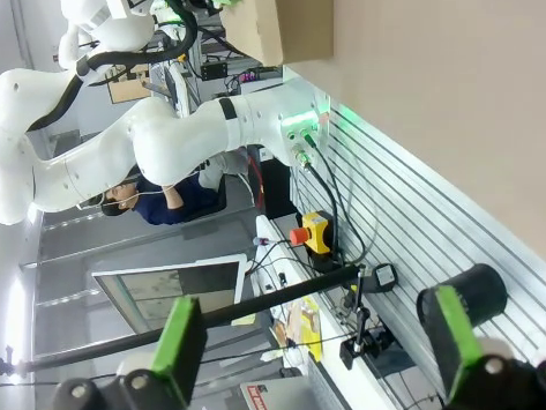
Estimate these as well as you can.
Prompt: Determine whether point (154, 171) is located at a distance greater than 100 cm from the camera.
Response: No.

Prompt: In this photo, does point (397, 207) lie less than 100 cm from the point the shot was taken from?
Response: Yes.

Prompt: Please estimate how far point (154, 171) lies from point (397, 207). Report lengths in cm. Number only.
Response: 45.5

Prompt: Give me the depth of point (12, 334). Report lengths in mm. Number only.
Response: 2977

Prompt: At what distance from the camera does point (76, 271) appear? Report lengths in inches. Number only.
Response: 157.1

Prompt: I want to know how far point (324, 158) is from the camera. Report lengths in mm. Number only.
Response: 892

